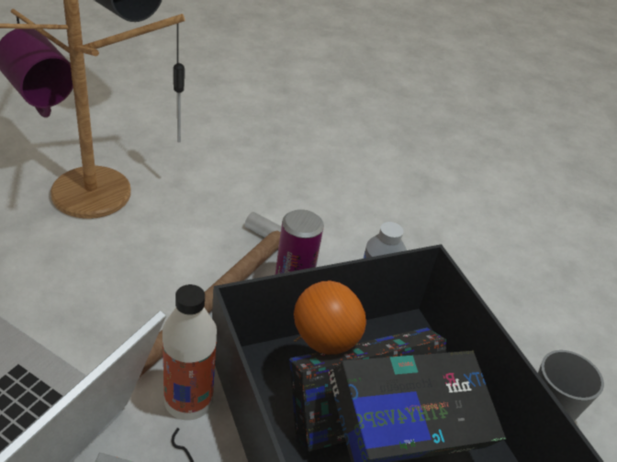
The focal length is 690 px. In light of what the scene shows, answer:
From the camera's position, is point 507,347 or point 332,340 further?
point 507,347

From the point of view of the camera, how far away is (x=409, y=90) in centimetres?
142.3

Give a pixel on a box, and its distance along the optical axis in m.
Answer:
(414, 406), 0.699 m

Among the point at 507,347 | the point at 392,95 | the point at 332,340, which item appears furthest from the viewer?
the point at 392,95

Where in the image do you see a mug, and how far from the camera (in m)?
(42, 76), 0.984 m

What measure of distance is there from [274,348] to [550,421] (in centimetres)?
33.0

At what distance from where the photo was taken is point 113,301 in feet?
2.967

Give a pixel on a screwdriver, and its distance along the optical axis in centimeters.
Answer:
[179, 88], 94.9 centimeters

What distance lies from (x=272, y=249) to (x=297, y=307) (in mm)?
246

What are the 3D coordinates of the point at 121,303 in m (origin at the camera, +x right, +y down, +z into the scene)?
(-0.247, 0.097, 0.903)

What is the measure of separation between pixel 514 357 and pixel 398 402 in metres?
0.164

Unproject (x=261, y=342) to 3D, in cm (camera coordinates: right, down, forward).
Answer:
(-6.0, 14.2, 88.1)

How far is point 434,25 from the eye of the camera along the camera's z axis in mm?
1674

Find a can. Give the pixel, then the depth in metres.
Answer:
(299,241), 0.855 metres

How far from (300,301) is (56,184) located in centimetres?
50.2

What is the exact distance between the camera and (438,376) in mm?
731

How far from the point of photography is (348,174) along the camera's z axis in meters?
1.180

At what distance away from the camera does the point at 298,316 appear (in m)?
0.747

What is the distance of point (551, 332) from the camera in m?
0.965

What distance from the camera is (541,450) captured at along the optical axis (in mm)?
759

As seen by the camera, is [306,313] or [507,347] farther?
[507,347]
